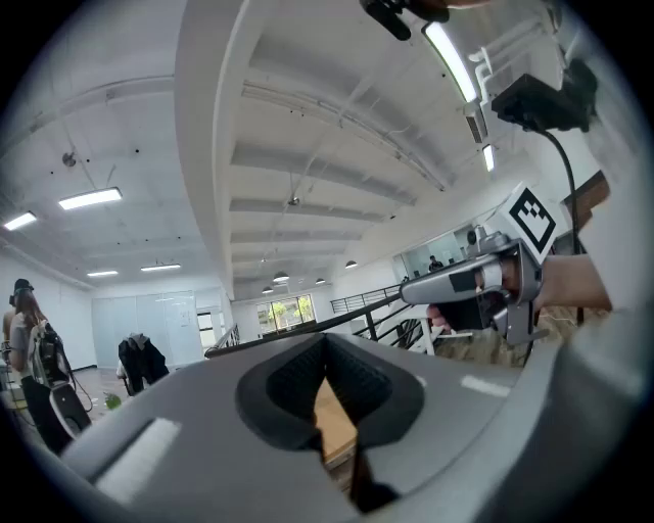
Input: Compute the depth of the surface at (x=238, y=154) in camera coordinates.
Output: 196.2 cm
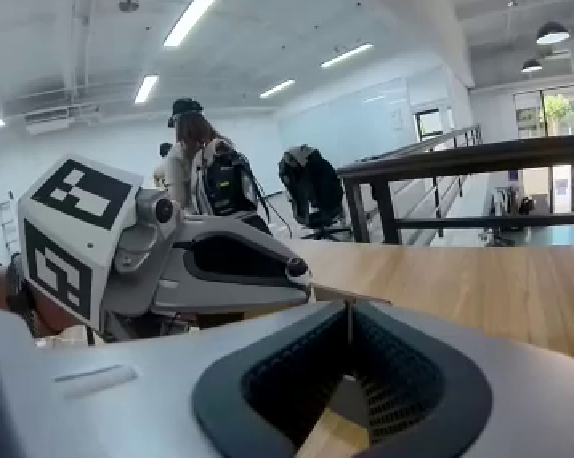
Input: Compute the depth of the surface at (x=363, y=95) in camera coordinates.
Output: 478.9 cm
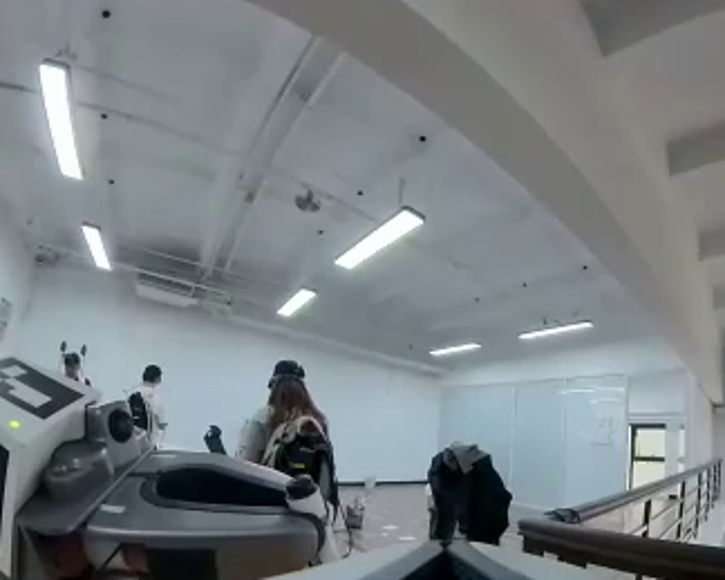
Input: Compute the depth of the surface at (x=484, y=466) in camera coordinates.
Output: 185.2 cm
